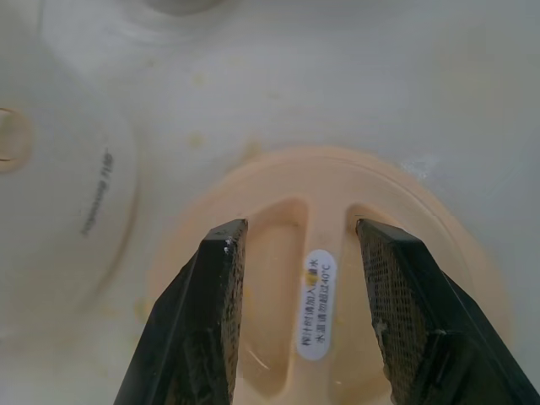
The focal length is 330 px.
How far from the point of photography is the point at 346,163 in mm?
146

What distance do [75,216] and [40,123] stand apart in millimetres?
37

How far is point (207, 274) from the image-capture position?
71mm

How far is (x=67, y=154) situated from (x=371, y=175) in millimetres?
121

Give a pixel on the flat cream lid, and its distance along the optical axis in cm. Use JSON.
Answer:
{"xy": [337, 278], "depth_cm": 12.4}

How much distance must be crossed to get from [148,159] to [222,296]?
0.131m

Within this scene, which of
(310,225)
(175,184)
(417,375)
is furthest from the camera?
(175,184)

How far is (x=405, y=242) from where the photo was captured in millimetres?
76

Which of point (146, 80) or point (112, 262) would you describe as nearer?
point (112, 262)

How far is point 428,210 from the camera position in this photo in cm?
13.6

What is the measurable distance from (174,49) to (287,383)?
19.2cm

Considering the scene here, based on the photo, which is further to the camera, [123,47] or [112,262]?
[123,47]

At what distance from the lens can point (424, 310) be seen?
2.45 inches

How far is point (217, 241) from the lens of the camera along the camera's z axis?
0.081 meters

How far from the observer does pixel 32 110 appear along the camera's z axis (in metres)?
0.110

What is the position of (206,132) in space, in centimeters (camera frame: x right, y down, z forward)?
(-3.4, -3.9, 17.9)

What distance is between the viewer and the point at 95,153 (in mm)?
138

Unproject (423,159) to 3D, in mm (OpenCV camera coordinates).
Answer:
(72, -21, 155)
